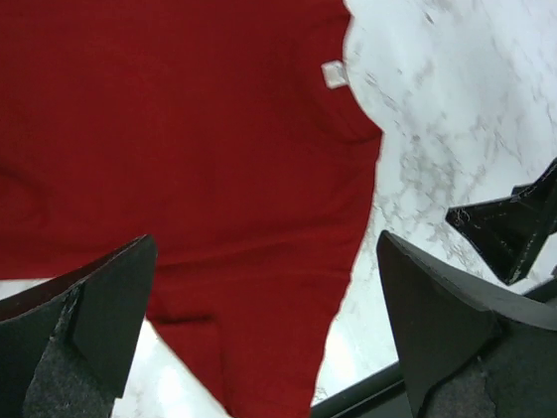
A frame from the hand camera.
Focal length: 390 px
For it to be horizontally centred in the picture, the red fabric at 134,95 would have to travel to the right.
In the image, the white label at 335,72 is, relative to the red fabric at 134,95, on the right.
